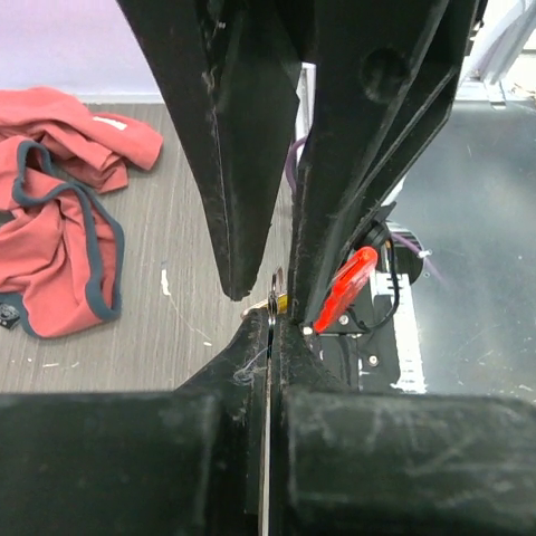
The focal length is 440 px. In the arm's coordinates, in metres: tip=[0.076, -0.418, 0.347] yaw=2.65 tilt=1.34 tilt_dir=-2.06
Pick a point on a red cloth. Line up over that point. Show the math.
Red cloth: pixel (51, 262)
Spot straight below the gripper: (271, 428)
Error right in the picture ≈ -0.254 m
Error up in the picture ≈ 0.174 m
Picture right, in the arm's axes = (cos(yaw), sin(yaw)) = (cos(2.65), sin(2.65)) = (-0.882, 0.472)
Picture up, in the arm's axes = (-sin(yaw), cos(yaw)) = (-0.472, -0.882)
Move = error right × picture right + error up × picture up = -0.254 × (-0.882, 0.472) + 0.174 × (-0.472, -0.882) = (0.142, -0.273) m
Target = tip + move = (0.076, -0.418) + (0.142, -0.273) = (0.218, -0.691) m
Length of the move = √(0.142² + (-0.273)²) = 0.308 m
Lined up before the move (within 0.02 m)? 0.308 ≥ 0.02, so no
